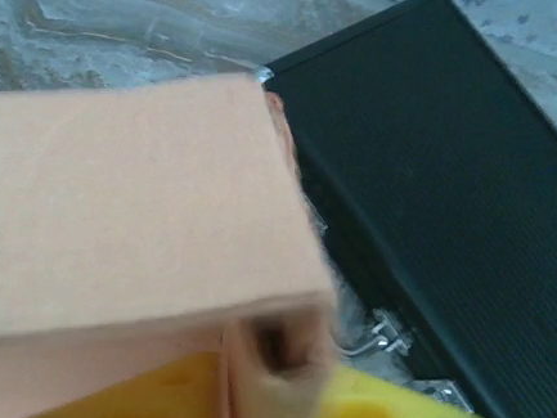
Prompt: The black case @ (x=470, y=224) within 100 millimetres of the fingers' ends?
A. No
B. Yes
Response: A

